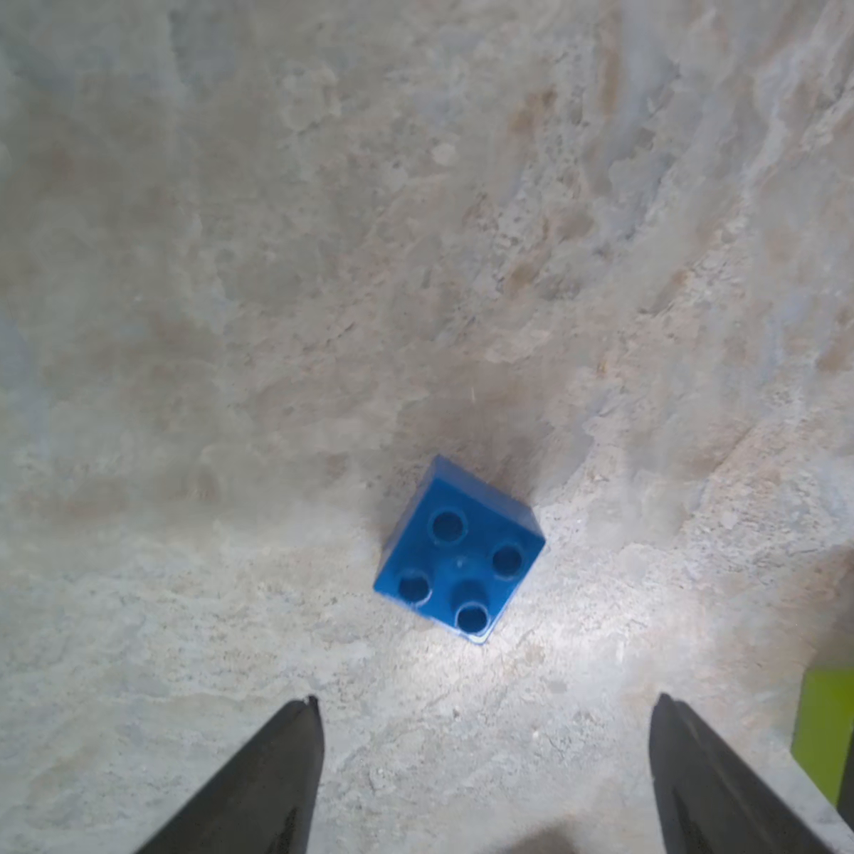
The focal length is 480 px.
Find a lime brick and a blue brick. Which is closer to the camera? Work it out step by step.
Lime brick: pixel (851, 703), depth ≈ 13.7 cm
Blue brick: pixel (460, 551), depth ≈ 11.0 cm
Comparison: 11.0 < 13.7
Answer: blue brick
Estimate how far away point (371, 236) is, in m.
0.108
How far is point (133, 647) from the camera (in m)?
0.126
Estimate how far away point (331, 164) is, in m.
0.103
